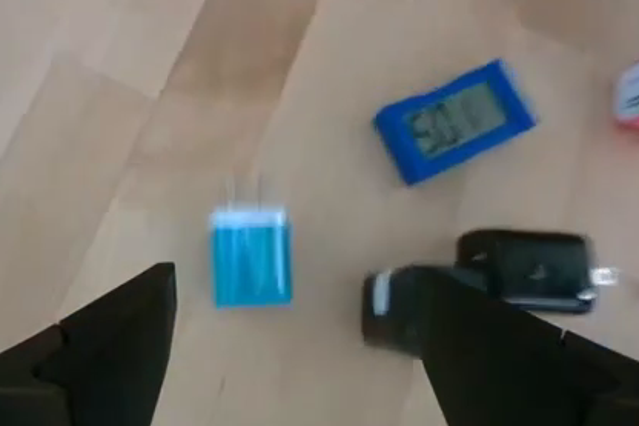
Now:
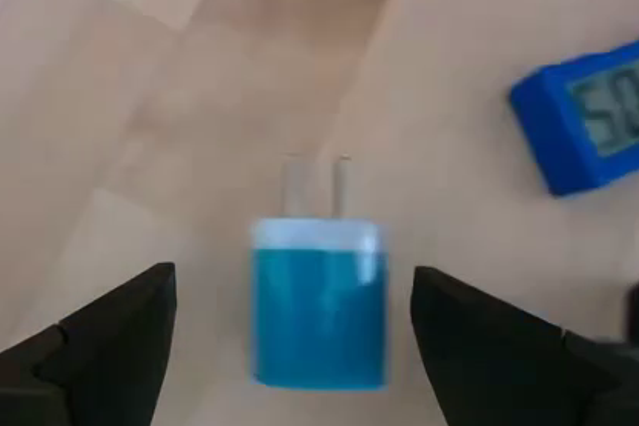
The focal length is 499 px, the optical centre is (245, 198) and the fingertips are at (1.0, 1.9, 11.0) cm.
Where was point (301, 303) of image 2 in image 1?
[240, 259]
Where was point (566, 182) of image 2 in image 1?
[409, 177]
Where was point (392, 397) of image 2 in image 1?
[298, 308]
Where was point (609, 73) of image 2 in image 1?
[429, 107]
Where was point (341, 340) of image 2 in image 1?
[265, 278]
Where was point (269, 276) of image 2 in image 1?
[219, 246]
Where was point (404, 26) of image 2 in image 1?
[303, 83]
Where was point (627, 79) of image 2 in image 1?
[439, 111]
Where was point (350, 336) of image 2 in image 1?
[271, 275]
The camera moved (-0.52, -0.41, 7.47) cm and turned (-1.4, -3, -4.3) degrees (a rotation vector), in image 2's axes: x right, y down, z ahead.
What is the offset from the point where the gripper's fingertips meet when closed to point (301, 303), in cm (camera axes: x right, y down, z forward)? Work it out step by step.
Match in image 1: (240, 259)
Lens distortion: small
Without the rotation = (240, 259) rotated by (1.4, 3, 4.3) degrees = (262, 247)
Parallax in y = 247 - 303 = -56 px
Pixels from centre = 247 - 198 = 49 px
Depth = (focal length * move down - pixels from centre * move ahead) / parallax = (499 * (-0.41) - 49 * 7.47) / (-56) = (-204.59 - 366.03) / (-56) = -570.62 / (-56) = 10.2 cm
Right of the camera = (x - centre x) * depth / focal length = (301 - 245) * 10.2 / 499 = 1.1 cm
Down from the camera = (y - centre y) * depth / focal length = (303 - 198) * 10.2 / 499 = 2.1 cm
Offset = (right, down, depth) - fingertips = (1.1, 2.1, 10.2) - (1.0, 1.9, 11.0) = (0.1, 0.2, -0.8) cm
Is that point where the fingertips would close? yes
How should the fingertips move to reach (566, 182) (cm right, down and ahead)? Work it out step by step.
Match in image 1: (409, 177)
Lens distortion: small
Without the rotation = (409, 177) rotated by (1.4, 3, 4.3) degrees = (440, 178)
Parallax in x = 440 - 566 = -126 px
Pixels from centre = 440 - 245 = 195 px
Depth = (focal length * move right - pixels from centre * move ahead) / parallax = (499 * (-0.52) - 195 * 7.47) / (-126) = (-259.48 - 1456.65) / (-126) = -1716.13 / (-126) = 13.6 cm
Right of the camera = (x - centre x) * depth / focal length = (566 - 245) * 13.6 / 499 = 8.7 cm
Down from the camera = (y - centre y) * depth / focal length = (182 - 198) * 13.6 / 499 = -0.4 cm
Offset = (right, down, depth) - fingertips = (8.7, -0.4, 13.6) - (1.0, 1.9, 11.0) = (7.7, -2.3, 2.6) cm
Is that point where the fingertips would close? no
